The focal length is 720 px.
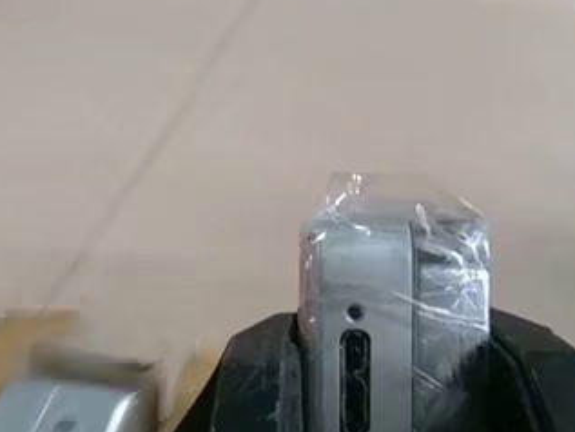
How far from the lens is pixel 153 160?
286 millimetres

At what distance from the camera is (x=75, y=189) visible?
0.265 meters

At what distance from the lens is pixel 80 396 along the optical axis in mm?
129

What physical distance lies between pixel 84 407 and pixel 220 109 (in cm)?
21.6

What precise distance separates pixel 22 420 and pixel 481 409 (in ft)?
0.269

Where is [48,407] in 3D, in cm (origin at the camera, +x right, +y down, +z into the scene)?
(-4.2, 3.4, 12.6)

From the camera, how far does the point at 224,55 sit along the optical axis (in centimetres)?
37.8

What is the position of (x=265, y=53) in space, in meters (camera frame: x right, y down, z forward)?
(-0.011, -0.084, 0.385)

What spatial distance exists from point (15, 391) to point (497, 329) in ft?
0.290

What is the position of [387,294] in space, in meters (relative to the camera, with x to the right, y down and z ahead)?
(0.012, 0.010, 0.084)

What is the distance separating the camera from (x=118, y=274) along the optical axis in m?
0.228

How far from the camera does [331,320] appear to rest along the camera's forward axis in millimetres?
84

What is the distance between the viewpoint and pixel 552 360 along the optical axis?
0.075 m

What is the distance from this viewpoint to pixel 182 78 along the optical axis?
0.350 metres

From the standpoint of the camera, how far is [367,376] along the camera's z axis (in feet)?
0.270

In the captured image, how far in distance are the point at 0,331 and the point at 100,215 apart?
107 millimetres
